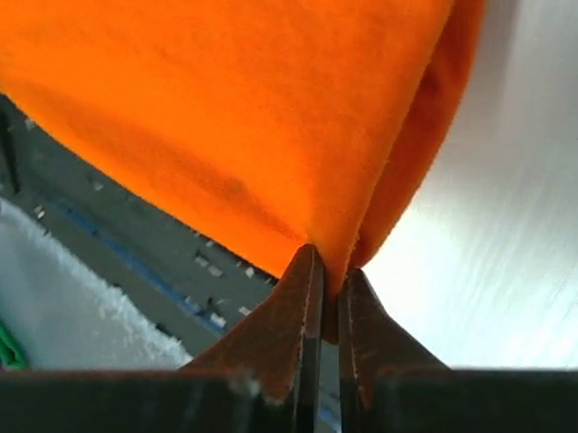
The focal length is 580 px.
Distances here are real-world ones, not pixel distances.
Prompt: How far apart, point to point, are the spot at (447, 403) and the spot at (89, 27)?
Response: 20.2 centimetres

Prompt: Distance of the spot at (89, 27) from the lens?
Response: 20.3 centimetres

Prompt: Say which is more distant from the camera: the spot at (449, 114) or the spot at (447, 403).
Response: the spot at (449, 114)

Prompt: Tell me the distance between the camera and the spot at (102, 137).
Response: 21.4 centimetres

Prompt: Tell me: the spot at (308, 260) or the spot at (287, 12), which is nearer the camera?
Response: the spot at (308, 260)

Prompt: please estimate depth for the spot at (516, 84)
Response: 14.1 centimetres

